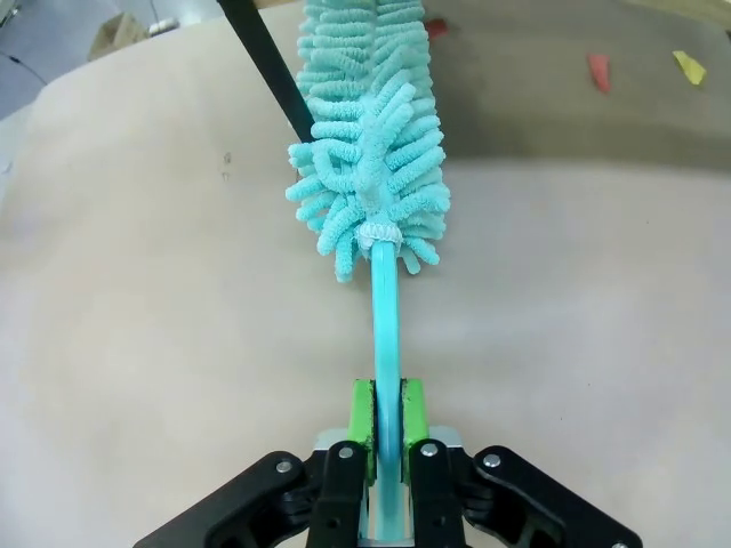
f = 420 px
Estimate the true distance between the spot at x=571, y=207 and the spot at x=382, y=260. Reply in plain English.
They're about 0.134 m apart.
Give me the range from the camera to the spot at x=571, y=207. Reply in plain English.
Roughly 0.211 m.
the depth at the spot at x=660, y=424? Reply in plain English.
Approximately 0.172 m.
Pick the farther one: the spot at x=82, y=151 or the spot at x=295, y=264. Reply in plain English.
I'd go with the spot at x=82, y=151.
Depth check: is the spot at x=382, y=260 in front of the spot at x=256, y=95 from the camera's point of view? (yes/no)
yes
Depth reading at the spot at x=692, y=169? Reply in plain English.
I'd estimate 0.189 m.
